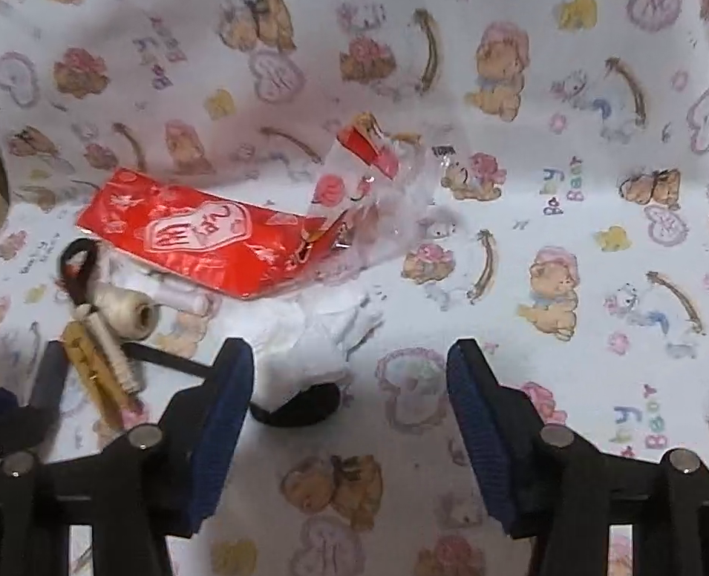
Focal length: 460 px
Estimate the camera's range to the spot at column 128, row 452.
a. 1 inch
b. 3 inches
b. 3 inches
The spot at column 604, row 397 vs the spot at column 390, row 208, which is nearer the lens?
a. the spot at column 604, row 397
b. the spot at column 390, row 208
a. the spot at column 604, row 397
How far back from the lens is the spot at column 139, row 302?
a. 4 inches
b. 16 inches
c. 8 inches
c. 8 inches
